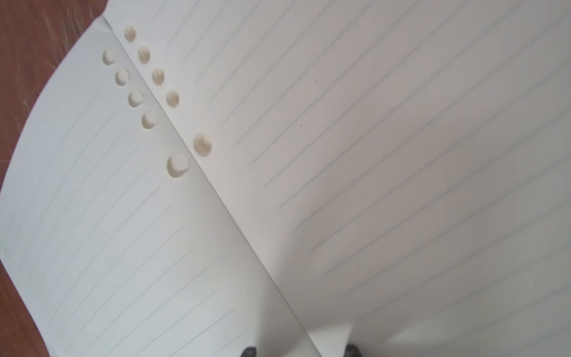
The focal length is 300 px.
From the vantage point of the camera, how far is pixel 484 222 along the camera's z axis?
7.4 centimetres

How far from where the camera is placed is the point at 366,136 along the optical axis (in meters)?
0.085

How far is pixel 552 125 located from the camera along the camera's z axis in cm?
6.6

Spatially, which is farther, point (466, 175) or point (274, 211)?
point (274, 211)

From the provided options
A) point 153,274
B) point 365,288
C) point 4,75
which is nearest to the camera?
point 365,288

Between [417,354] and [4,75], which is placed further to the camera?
[4,75]

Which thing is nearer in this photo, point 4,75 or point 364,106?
point 364,106

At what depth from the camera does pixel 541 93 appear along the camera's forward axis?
0.067 m

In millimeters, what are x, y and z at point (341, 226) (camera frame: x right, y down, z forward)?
(18, 14, 91)

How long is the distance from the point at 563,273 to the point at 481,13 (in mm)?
62

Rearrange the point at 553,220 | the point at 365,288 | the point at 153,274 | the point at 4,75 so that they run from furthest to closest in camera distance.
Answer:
1. the point at 4,75
2. the point at 153,274
3. the point at 365,288
4. the point at 553,220

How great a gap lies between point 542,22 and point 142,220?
0.448 ft

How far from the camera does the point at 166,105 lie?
114mm

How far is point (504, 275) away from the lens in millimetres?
73

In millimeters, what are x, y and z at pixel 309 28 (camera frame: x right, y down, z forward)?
(7, -40, 89)

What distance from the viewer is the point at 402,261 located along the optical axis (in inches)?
3.32

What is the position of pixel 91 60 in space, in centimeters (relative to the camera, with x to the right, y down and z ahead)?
(-7.7, -4.4, 12.9)

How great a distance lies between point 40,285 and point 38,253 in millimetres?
17

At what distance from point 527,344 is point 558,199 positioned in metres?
0.037

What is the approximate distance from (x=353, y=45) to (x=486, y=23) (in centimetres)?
3.2

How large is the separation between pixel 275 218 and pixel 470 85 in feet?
0.217

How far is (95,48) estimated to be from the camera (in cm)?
12.8

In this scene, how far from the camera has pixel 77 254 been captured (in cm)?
14.0
